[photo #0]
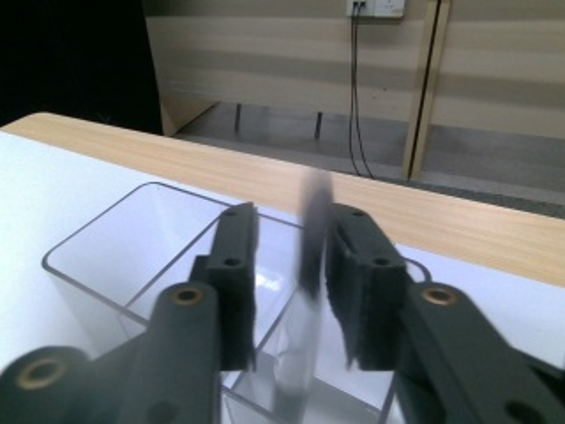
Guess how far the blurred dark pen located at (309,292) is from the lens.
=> Approximately 9 cm.
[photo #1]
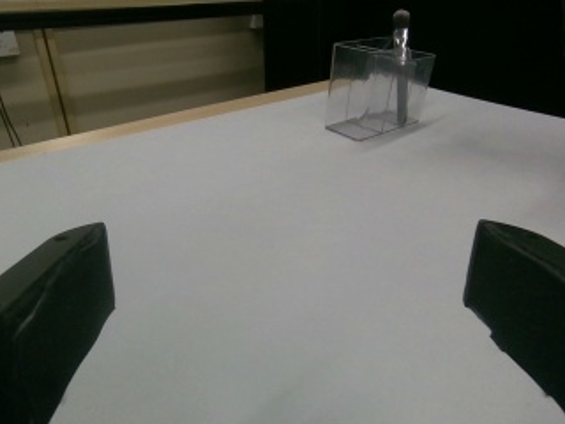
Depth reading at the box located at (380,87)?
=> About 44 cm from the camera.
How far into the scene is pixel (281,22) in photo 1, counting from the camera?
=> Looks like 134 cm.
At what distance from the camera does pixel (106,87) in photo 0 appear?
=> Around 122 cm.
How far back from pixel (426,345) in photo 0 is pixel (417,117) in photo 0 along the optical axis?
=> Roughly 127 cm farther from the camera.
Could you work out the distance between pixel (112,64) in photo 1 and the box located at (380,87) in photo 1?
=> approx 129 cm
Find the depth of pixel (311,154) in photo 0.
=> 170 cm or so.
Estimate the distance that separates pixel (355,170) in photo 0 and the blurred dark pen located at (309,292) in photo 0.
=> approx 152 cm
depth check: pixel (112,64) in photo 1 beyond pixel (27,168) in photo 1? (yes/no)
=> yes
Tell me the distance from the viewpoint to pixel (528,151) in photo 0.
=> Close to 162 cm.
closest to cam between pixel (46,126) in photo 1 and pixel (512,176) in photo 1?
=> Pixel (512,176) in photo 1 is closest.
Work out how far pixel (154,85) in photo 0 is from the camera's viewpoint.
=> It's roughly 127 cm from the lens.
